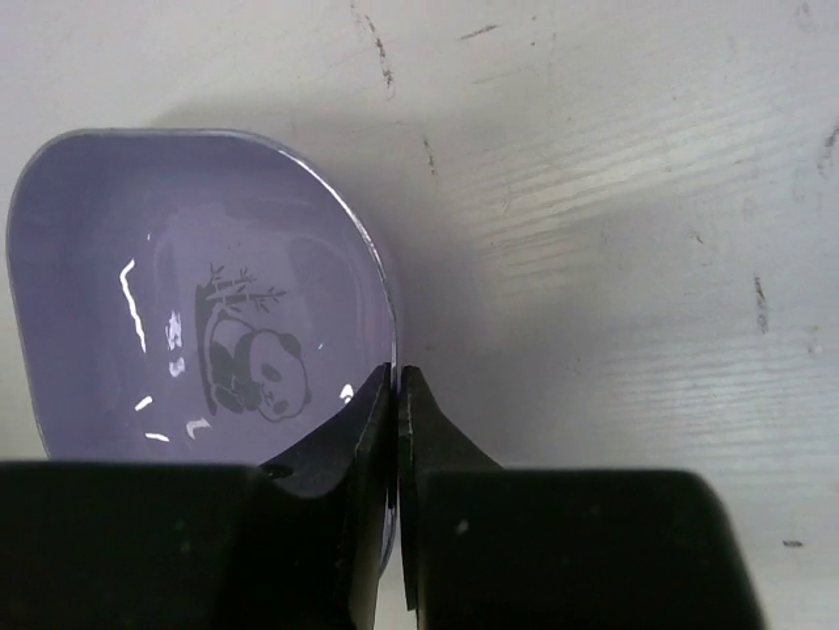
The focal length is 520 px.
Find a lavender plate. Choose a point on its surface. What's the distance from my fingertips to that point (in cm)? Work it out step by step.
Where the fingertips would meet: pixel (398, 380), depth: about 14.9 cm
Lavender plate: pixel (202, 298), depth: about 17.6 cm
Ahead = object depth - fingertip depth = 17.6 - 14.9 = 2.7 cm
Right of the fingertips: about -6.9 cm
Down from the fingertips: about -2.5 cm
Total distance = sqrt(ahead^2 + right^2 + down^2) = sqrt(2.7^2 + (-6.9)^2 + (-2.5)^2) = 7.8 cm
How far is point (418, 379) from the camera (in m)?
0.131
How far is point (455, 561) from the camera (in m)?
0.031
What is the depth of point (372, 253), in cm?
15.6
